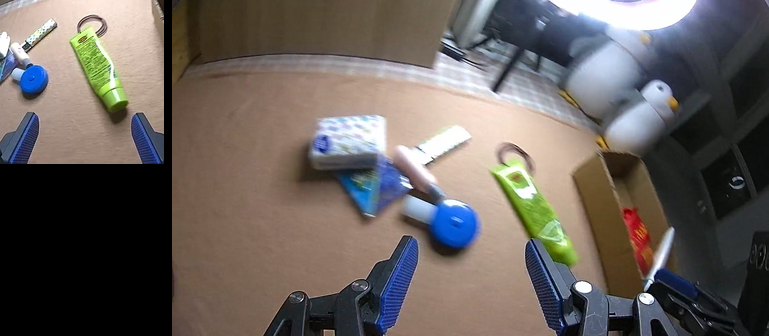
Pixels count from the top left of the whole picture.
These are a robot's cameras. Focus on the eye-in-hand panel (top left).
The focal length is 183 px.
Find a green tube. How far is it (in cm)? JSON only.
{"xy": [98, 64], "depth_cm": 25.9}
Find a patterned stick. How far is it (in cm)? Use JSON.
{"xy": [41, 32], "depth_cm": 34.1}
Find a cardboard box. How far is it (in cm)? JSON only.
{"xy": [160, 17], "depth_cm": 21.1}
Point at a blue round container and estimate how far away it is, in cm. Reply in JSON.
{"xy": [32, 82], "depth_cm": 28.5}
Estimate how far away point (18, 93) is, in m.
0.30
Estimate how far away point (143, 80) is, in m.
0.24
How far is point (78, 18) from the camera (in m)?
0.34
